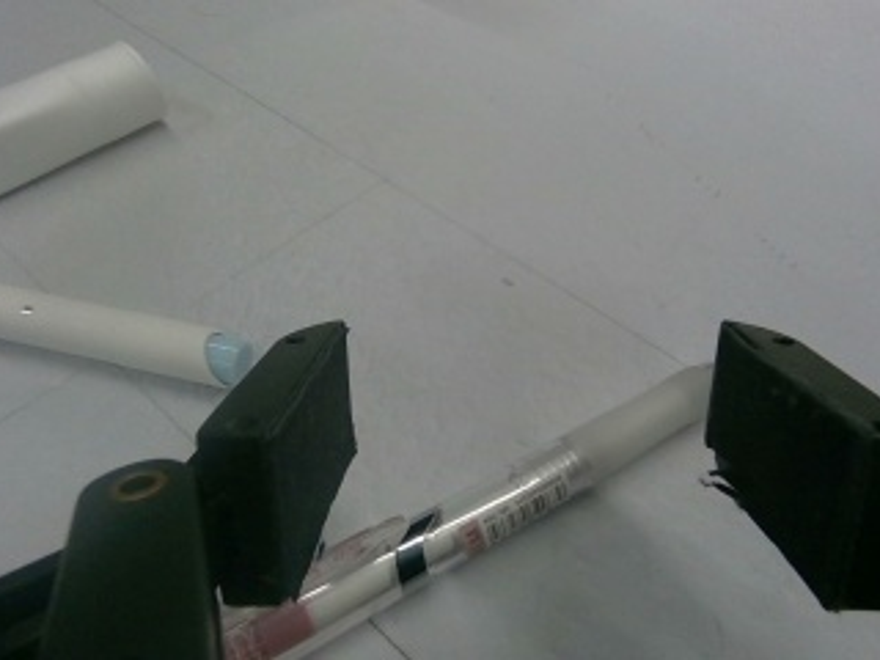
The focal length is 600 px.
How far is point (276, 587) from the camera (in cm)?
7.0
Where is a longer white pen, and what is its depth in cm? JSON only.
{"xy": [177, 350], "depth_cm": 13.1}
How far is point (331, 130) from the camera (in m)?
0.20
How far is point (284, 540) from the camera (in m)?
0.07
